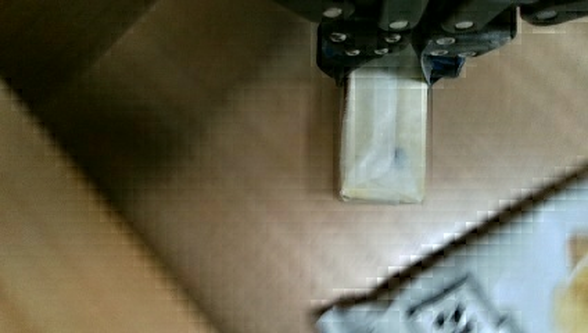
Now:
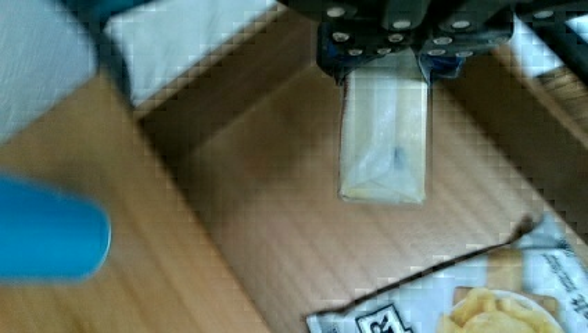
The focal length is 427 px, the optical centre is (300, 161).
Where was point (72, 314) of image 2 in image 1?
out of view
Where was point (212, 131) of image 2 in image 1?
[120, 23]
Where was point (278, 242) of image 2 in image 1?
[255, 197]
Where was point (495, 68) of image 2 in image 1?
out of view
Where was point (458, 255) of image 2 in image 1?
[552, 181]
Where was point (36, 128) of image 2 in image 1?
out of view
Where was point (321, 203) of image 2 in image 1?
[319, 126]
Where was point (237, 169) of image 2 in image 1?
[172, 86]
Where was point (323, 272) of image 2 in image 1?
[336, 237]
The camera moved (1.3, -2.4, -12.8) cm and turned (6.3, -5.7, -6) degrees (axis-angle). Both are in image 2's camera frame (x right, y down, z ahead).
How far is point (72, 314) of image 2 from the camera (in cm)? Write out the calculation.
Same point in image 1: out of view, so can't triangulate
Depth ~ 22.5 cm
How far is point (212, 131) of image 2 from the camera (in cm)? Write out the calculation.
Same point in image 1: (120, 23)
Lens distortion: small
Without the rotation = (120, 23) rotated by (-6.3, 5.7, 6) degrees = (185, 62)
Shift in y = 62 - 131 = -69 px
Pixels from centre = 62 - 161 = -99 px
Depth = (focal length * move down - pixels from centre * move ahead) / shift = (427 * (-2.4) - (-99) * (-12.8)) / (-69) = (-1024.8 - 1267.2) / (-69) = -2292 / (-69) = 33.2 cm
